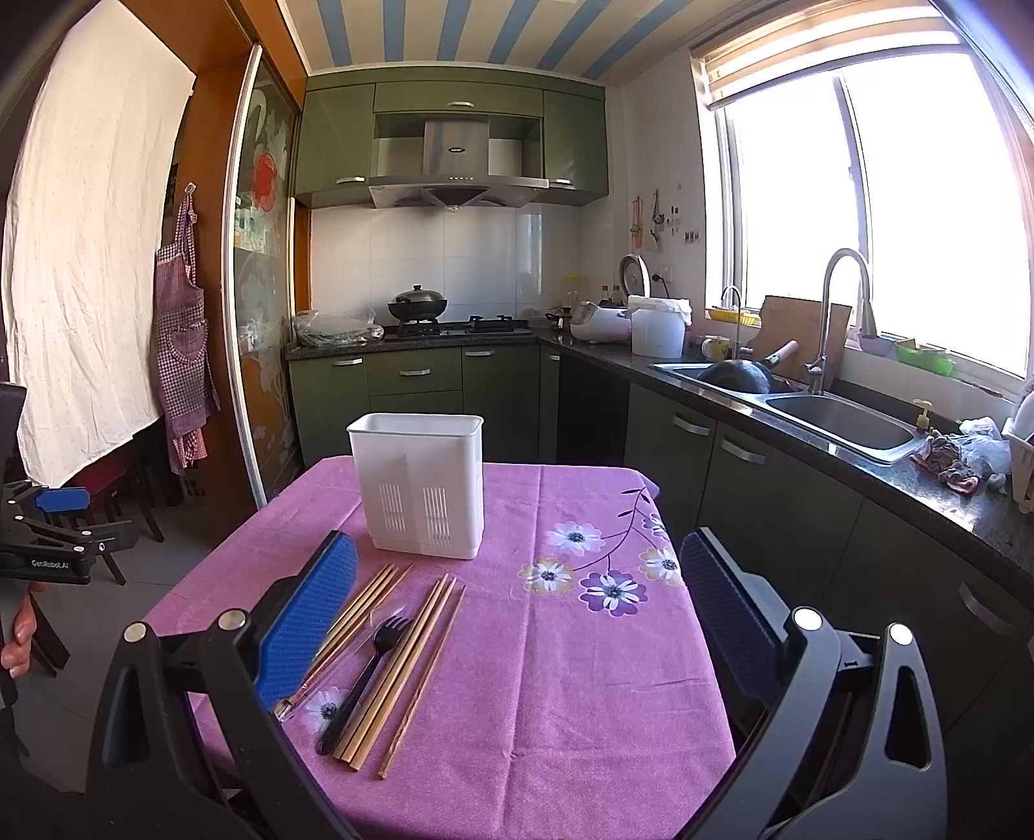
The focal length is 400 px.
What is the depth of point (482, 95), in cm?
161.9
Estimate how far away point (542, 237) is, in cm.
235.6
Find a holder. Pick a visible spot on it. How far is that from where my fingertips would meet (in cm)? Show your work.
Where the fingertips would meet: at (517, 536), depth ≈ 12.9 cm
Holder: at (421, 485), depth ≈ 41.2 cm
Forward = object depth − fingertip depth = 41.2 − 12.9 = 28.3 cm
Right of the fingertips ≈ -9.9 cm
Down from the fingertips ≈ 2.6 cm
Distance = √(forward² + right² + down²) = √(28.3² + (-9.9)² + 2.6²) = 30.1 cm
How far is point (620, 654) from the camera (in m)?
0.30
